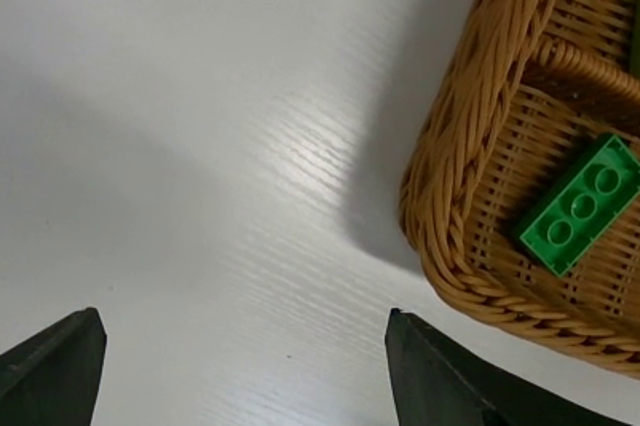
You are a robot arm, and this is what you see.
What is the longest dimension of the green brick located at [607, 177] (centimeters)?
I'd put the green brick located at [607, 177] at 6.5 cm.
